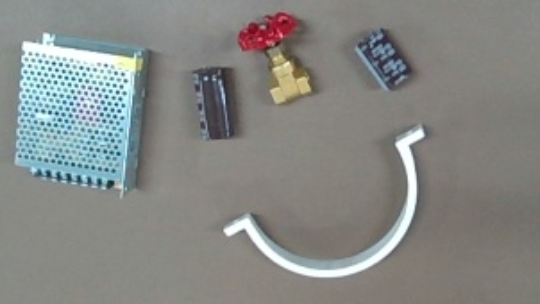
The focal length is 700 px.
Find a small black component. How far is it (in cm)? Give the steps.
Location: (211, 81)
Opposite edges: (210, 69), (217, 138)
Size in the image = √((217 − 210)² + (138 − 69)²) = 69 px
Real size ≈ 6.1 cm
Distance = focal length × real size / size in the image = 700 × 6.1 / 69 = 61.9 cm
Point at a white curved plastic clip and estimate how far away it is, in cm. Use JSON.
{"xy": [363, 260], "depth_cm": 62.8}
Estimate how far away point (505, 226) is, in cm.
63.3
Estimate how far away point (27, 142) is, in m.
0.615
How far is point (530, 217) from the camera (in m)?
0.631
